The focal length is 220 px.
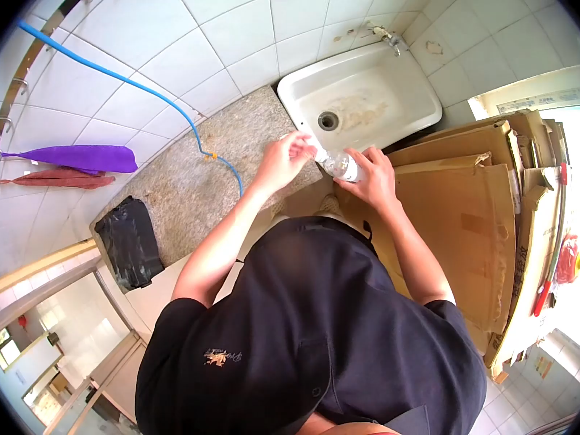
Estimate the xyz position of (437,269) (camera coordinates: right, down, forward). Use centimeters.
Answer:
(30.9, 10.8, 38.0)

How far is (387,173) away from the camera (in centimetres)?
42.7

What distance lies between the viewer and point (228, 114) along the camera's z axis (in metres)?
0.71

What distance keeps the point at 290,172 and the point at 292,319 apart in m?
0.26

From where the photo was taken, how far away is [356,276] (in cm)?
31.0

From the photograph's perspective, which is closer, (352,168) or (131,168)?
(352,168)

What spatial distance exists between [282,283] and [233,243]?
0.480 feet

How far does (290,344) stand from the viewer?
204 mm

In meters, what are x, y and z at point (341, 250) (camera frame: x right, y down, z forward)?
(0.090, 0.057, 0.377)

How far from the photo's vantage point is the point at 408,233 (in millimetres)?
421

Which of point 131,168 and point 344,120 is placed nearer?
point 131,168

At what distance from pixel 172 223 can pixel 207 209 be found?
16.6cm

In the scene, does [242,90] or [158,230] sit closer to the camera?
[242,90]

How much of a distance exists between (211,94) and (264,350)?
67.7 centimetres

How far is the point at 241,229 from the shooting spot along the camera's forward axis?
16.33 inches

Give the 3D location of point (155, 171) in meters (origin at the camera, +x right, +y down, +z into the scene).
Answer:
(-0.531, -0.184, 0.745)

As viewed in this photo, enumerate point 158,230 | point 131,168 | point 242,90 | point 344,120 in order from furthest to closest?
point 344,120 → point 158,230 → point 242,90 → point 131,168

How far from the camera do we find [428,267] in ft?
1.26

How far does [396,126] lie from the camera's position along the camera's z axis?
875 mm

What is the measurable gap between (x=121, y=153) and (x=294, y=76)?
2.018 feet

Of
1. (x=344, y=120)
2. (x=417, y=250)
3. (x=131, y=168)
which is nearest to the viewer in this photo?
(x=417, y=250)

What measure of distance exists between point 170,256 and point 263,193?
0.63m

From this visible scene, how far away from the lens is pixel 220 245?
38.8 centimetres
